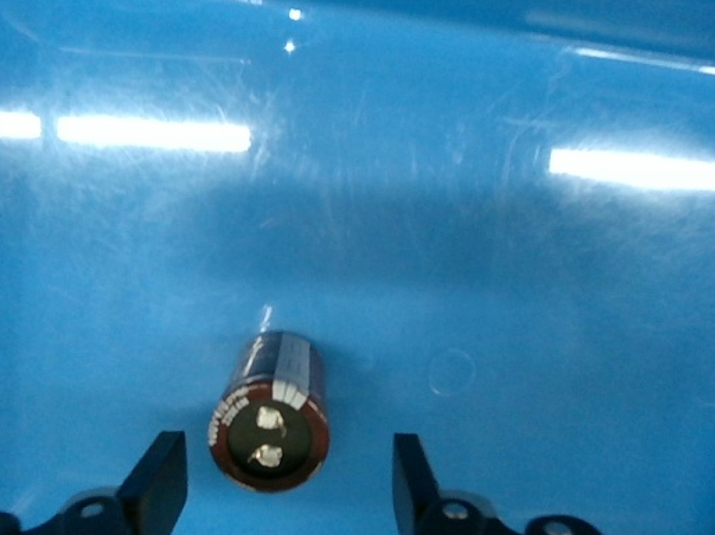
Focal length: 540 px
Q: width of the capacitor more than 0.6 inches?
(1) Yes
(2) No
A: 1
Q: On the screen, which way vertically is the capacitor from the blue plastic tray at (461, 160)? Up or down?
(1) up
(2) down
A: 2
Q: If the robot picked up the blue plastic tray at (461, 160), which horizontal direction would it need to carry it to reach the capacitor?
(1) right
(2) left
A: 2
